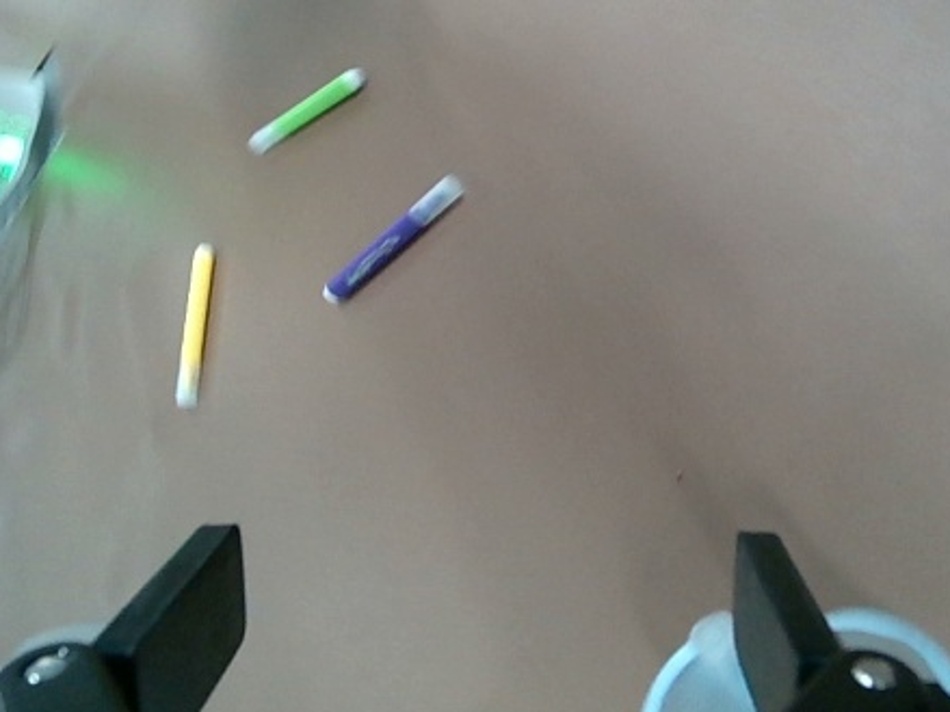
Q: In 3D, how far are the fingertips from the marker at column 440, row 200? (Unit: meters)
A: 0.389 m
